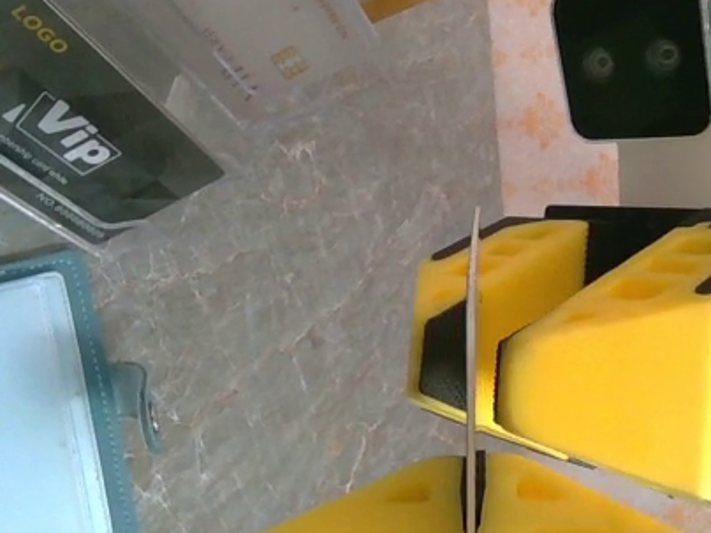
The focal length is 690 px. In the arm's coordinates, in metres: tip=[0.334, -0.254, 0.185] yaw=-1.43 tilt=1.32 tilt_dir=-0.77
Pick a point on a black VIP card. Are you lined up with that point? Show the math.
Black VIP card: pixel (25, 102)
Going straight down, the gripper lands: left of the picture
Error right in the picture ≈ 0.035 m
Error up in the picture ≈ 0.089 m
Picture right, in the arm's axes = (cos(yaw), sin(yaw)) = (cos(-1.43), sin(-1.43)) = (0.140, -0.990)
Picture up, in the arm's axes = (-sin(yaw), cos(yaw)) = (0.990, 0.140)
Move = error right * picture right + error up * picture up = 0.035 * (0.140, -0.990) + 0.089 * (0.990, 0.140) = (0.093, -0.022) m
Goal = tip + move = (0.334, -0.254) + (0.093, -0.022) = (0.427, -0.276) m
Distance to move = sqrt(0.093^2 + (-0.022)^2) = 0.096 m
Lined up (within 0.02 m)? 0.096 >= 0.02, so no
